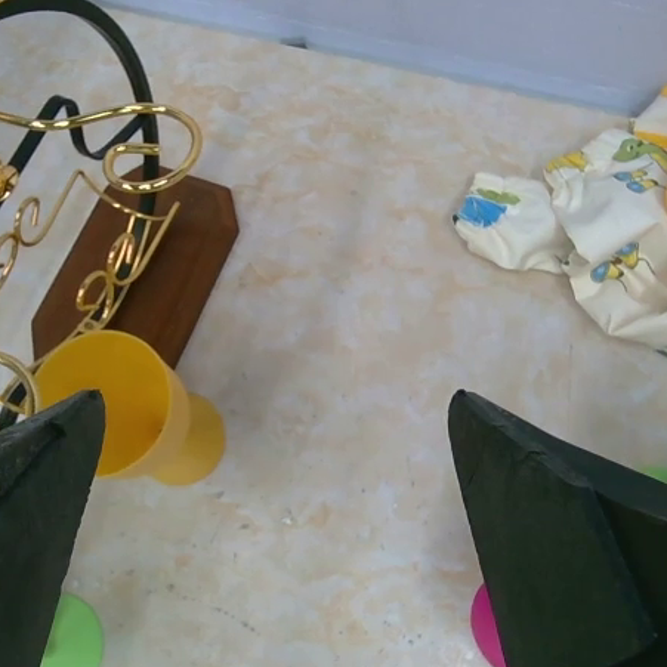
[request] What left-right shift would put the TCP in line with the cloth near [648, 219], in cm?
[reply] 26.8 centimetres to the right
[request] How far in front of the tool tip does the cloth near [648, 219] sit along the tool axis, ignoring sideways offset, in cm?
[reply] about 24.9 centimetres
